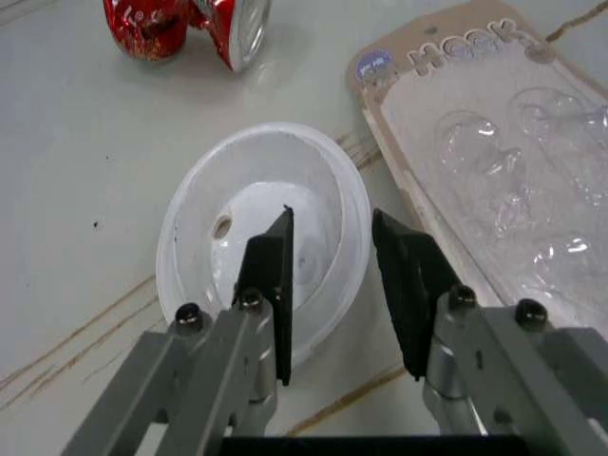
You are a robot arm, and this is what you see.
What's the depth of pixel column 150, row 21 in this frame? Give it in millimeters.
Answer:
approximately 197 millimeters
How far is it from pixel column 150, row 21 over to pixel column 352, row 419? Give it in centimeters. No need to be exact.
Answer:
approximately 21 centimeters
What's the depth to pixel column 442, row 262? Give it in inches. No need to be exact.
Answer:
approximately 4 inches
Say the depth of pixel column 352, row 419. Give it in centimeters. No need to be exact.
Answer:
approximately 11 centimeters
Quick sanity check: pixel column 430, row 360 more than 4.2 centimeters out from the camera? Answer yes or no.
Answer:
yes
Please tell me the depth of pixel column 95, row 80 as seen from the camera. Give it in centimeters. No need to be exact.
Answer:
approximately 24 centimeters
